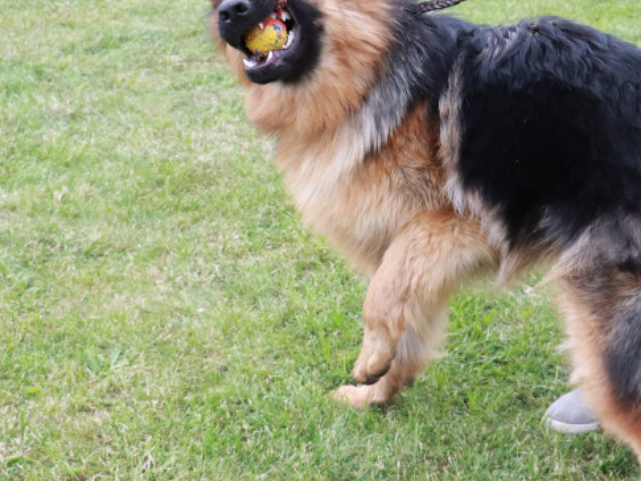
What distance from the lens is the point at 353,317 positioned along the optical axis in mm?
3951

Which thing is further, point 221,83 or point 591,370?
point 221,83

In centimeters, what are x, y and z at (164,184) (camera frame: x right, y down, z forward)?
(-79, -29, 496)

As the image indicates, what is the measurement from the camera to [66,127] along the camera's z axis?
219 inches

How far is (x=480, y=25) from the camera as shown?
3.27 metres

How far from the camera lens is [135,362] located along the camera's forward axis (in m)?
3.71

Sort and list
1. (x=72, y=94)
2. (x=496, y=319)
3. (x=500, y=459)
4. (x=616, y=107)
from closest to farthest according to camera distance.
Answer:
1. (x=616, y=107)
2. (x=500, y=459)
3. (x=496, y=319)
4. (x=72, y=94)

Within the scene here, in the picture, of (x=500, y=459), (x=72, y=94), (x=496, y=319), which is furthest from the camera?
(x=72, y=94)

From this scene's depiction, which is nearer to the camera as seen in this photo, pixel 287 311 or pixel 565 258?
pixel 565 258

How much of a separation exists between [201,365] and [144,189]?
4.91ft

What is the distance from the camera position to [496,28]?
10.3 ft

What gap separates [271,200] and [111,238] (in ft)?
2.62

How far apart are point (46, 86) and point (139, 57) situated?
718 millimetres

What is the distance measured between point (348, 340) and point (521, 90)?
139cm

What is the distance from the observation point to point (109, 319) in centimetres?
395

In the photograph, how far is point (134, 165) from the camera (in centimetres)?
513

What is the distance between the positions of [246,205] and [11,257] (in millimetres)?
1112

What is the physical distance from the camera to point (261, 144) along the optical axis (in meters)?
5.30

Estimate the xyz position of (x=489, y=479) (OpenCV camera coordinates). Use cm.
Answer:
(55, 78, 312)

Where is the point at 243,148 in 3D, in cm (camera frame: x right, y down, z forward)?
(-42, -50, 529)

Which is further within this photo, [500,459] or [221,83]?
[221,83]

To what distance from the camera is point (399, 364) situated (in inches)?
134

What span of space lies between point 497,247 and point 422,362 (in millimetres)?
643
